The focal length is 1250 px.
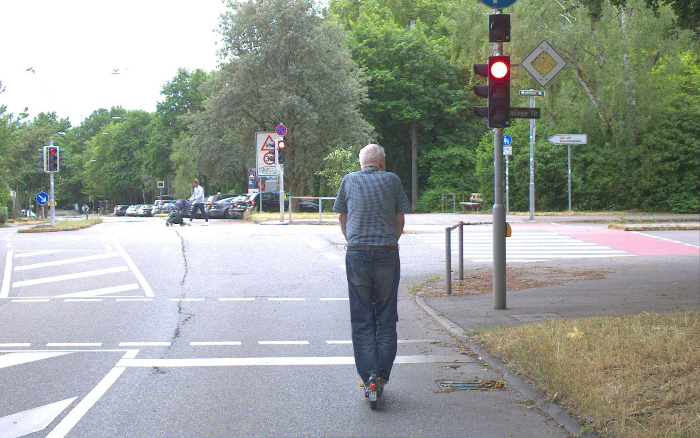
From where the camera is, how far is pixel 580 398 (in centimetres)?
841

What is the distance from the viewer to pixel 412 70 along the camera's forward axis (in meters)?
64.5

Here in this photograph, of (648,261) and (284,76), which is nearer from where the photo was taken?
(648,261)

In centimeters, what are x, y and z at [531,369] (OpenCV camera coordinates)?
(144, 120, 980)

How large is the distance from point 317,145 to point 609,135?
14.5m

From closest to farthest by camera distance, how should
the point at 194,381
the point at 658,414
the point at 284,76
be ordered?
the point at 658,414
the point at 194,381
the point at 284,76

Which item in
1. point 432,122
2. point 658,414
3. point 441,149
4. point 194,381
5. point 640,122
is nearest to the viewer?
point 658,414

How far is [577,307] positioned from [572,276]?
5515 mm

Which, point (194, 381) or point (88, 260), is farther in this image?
point (88, 260)

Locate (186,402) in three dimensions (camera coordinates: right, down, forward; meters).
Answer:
(-1.19, 1.38, 9.24)

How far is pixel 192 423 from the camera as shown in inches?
337

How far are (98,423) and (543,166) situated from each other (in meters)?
35.1

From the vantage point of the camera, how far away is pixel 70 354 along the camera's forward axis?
39.1ft

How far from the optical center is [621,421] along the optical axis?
7.60 m

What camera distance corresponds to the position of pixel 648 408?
25.5ft

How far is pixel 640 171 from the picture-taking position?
46687 mm

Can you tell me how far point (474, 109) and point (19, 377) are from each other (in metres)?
55.5

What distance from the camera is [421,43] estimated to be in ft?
212

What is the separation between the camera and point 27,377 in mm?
10407

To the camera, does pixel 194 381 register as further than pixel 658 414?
Yes

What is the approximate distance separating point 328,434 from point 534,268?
51.8 ft

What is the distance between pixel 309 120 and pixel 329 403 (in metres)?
45.3

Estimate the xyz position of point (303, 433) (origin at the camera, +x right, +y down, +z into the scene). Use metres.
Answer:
(-0.29, 1.45, 8.34)
